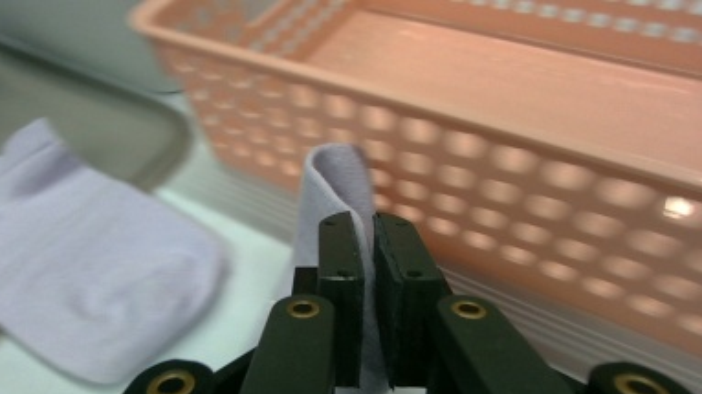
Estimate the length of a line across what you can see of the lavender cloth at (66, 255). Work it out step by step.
Actual size ~ 8.3 cm
Endpoints: (12, 335), (116, 182)
Size in pixels = sqrt((116 - 12)**2 + (335 - 182)**2) = 185 px
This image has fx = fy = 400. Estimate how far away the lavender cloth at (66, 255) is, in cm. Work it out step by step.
Depth = focal length * actual size / size in pixels = 400 * 8.3 / 185 = 17.9 cm
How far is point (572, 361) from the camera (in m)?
0.15
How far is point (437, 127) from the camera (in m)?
0.12
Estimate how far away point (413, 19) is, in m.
0.30
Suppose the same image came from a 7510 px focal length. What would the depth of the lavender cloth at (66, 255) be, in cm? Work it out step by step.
Depth = focal length * actual size / size in pixels = 7510 * 8.3 / 185 = 336.9 cm
